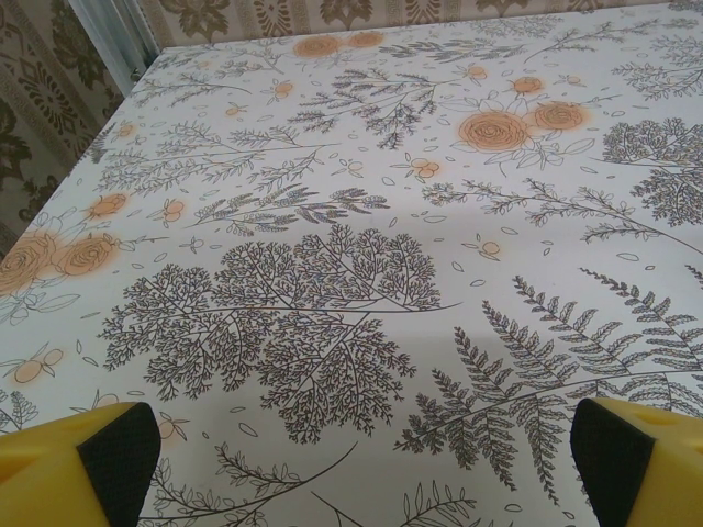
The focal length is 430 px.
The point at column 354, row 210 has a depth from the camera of 23 cm.
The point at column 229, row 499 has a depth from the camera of 15 cm.
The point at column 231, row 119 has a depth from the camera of 30 cm.
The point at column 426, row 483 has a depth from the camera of 14 cm.
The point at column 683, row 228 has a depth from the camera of 19 cm.
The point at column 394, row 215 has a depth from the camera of 22 cm.
